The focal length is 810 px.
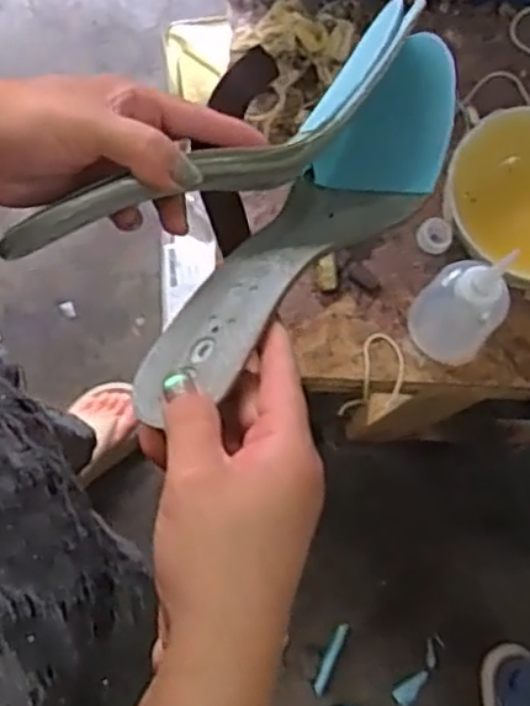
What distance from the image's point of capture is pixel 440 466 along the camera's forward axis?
1.313m

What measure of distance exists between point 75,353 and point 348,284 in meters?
0.762

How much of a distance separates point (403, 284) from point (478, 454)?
2.257 feet

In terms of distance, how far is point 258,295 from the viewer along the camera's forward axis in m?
0.382

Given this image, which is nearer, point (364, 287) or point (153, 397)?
point (153, 397)

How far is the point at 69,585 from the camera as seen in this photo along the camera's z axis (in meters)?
0.350

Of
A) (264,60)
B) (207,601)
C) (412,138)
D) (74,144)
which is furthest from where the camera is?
(264,60)

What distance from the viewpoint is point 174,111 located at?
412 millimetres

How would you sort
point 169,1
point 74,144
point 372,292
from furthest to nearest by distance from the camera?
1. point 169,1
2. point 372,292
3. point 74,144

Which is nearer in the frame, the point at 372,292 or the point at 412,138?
the point at 412,138

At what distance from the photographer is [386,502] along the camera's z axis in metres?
1.326

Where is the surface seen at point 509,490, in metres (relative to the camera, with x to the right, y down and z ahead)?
(0.377, 0.211, 1.272)

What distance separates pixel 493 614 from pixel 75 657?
3.665 feet

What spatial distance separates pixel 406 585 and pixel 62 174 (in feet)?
3.716

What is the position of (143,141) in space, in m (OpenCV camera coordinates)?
(-0.056, -0.097, 0.363)

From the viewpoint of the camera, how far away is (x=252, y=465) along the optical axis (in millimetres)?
311

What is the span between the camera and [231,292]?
390 millimetres

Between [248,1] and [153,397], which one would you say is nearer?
[153,397]

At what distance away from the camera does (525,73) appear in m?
0.719

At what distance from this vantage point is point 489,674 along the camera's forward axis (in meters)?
1.285

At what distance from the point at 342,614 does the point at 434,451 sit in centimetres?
30.6

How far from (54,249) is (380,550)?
0.739 meters

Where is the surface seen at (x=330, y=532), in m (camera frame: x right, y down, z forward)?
(0.106, 0.289, 1.334)
